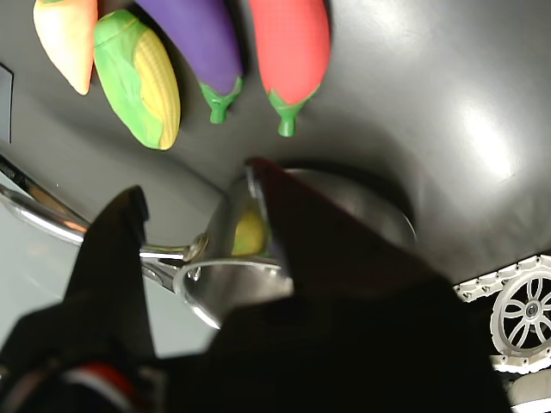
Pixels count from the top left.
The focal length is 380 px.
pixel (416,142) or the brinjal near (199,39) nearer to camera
brinjal near (199,39)
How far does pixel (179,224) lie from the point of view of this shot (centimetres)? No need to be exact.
43
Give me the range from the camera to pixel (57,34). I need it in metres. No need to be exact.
0.20
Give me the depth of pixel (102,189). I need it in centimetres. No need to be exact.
42
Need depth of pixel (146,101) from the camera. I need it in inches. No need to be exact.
9
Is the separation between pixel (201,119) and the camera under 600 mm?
Yes.
